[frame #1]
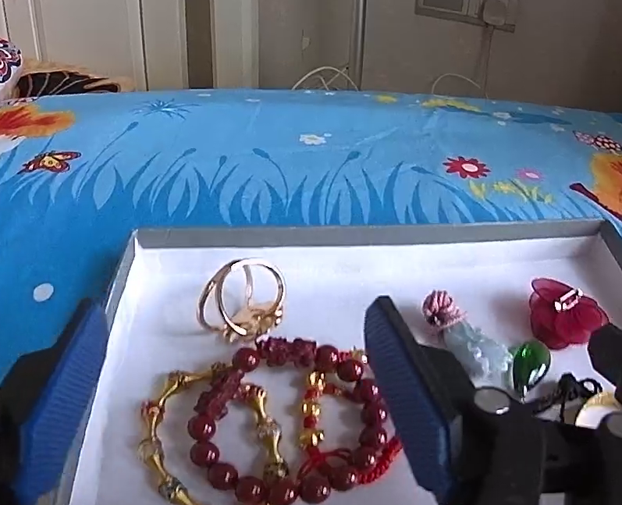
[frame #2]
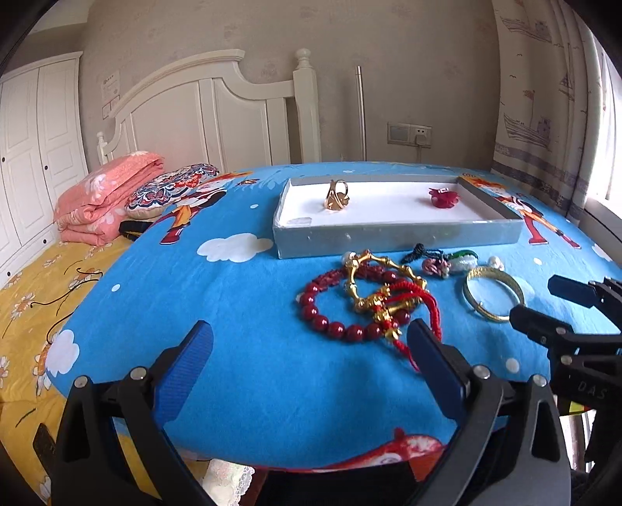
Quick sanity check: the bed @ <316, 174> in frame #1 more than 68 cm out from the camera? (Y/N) N.
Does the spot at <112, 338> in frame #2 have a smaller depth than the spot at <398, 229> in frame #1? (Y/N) Y.
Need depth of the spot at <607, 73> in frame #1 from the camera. ~70.3 cm.
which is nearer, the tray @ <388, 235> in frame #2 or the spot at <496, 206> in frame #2 The tray @ <388, 235> in frame #2.
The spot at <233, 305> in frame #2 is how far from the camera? ~17.7 cm.
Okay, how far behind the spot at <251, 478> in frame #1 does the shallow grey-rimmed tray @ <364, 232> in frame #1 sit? ~8.8 cm.
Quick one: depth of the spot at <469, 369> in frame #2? ~6.4 cm.
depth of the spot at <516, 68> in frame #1 ~73.2 cm.
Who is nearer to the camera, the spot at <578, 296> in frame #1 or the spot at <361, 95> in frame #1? The spot at <578, 296> in frame #1.
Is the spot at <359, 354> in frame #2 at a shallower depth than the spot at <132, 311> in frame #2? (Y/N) Y.
